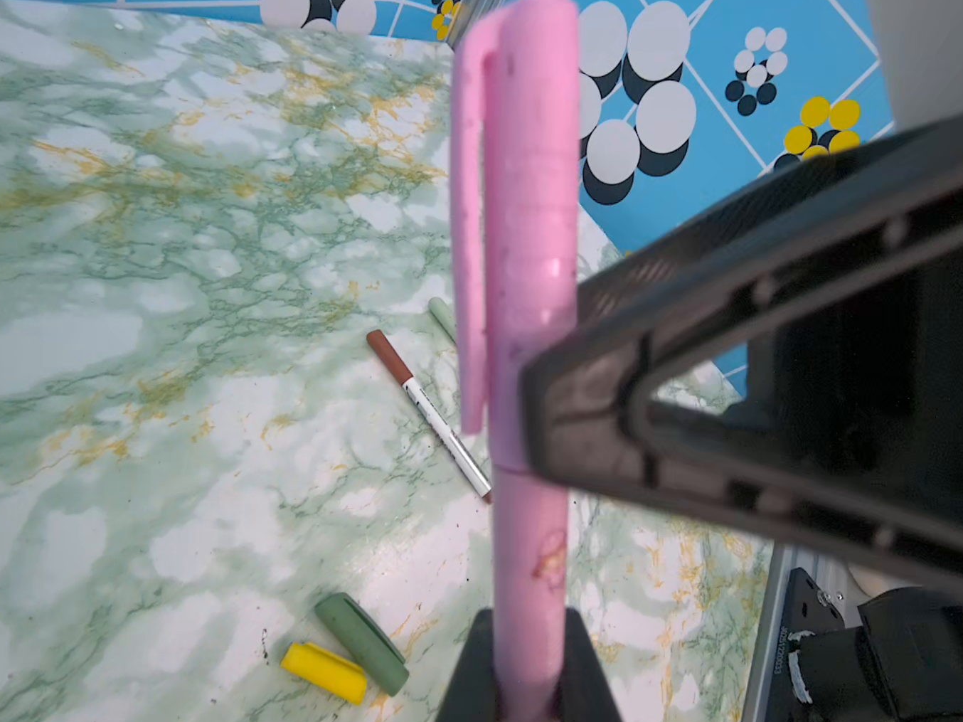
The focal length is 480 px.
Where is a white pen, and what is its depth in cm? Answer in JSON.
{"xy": [378, 341], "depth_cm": 33.7}
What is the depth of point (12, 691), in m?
0.179
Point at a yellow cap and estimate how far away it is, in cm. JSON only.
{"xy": [312, 664], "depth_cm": 22.5}
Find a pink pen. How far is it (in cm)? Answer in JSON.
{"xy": [516, 92], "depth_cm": 5.7}
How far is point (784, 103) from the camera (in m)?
0.546
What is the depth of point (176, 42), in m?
0.384
